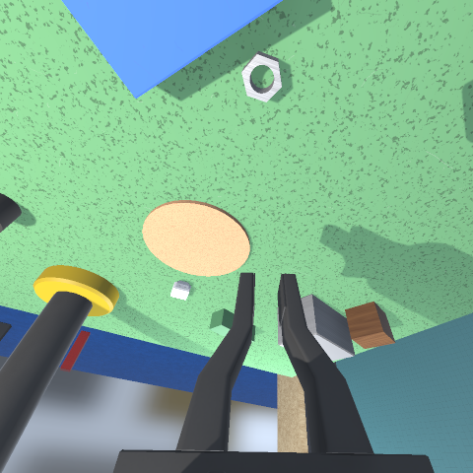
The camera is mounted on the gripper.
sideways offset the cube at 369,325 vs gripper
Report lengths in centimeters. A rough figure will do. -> Right: 13 cm
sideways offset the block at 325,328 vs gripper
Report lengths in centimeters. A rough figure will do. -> Right: 7 cm
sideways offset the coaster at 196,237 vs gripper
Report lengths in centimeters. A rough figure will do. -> Left: 6 cm
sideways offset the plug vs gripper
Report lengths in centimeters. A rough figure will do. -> Left: 9 cm
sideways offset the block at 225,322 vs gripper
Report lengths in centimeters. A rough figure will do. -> Left: 5 cm
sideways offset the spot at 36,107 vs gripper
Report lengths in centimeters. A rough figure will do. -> Left: 15 cm
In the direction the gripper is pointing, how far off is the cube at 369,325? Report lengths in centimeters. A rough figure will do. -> About 6 cm
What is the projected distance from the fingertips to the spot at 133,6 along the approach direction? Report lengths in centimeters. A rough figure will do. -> About 6 cm
